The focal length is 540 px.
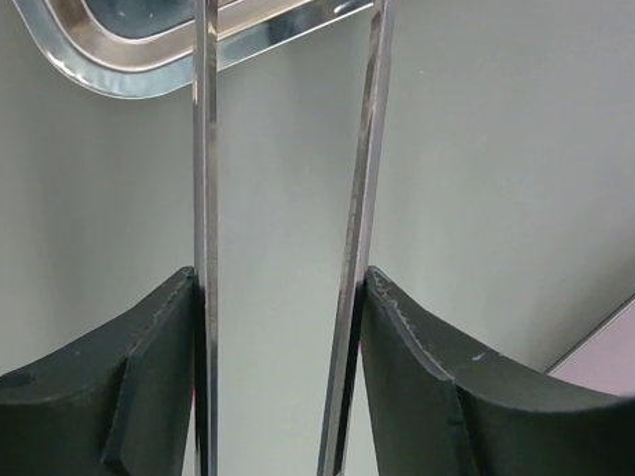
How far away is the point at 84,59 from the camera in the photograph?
0.603 feet

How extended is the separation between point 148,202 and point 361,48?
0.343 ft

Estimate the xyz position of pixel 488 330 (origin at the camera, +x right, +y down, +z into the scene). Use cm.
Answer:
(8.0, 4.4, 26.3)

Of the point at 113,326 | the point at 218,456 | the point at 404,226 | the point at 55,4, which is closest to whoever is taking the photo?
the point at 113,326

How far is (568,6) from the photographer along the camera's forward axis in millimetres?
211

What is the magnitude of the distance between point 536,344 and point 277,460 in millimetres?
140

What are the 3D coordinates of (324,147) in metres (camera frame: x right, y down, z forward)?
(0.002, -0.037, 0.218)

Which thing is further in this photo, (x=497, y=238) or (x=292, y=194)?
(x=497, y=238)

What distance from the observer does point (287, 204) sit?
22.4 cm

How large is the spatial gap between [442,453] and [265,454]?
0.217 metres

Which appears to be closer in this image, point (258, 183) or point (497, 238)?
point (258, 183)

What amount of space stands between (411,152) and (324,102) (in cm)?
4.2

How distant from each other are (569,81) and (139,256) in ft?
0.629

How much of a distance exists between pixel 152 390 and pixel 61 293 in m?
0.155

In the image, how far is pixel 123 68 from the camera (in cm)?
18.8

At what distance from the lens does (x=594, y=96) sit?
227 mm

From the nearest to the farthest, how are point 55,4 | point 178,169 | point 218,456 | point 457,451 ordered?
point 457,451 < point 55,4 < point 178,169 < point 218,456

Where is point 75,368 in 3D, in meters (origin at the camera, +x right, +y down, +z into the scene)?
(-0.036, 0.019, 0.078)

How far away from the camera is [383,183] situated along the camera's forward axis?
0.227 meters

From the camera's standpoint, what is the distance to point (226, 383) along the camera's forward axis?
0.254 m

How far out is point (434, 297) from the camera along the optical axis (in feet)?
0.826

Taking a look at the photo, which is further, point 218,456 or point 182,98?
point 218,456

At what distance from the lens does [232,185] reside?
0.714 ft
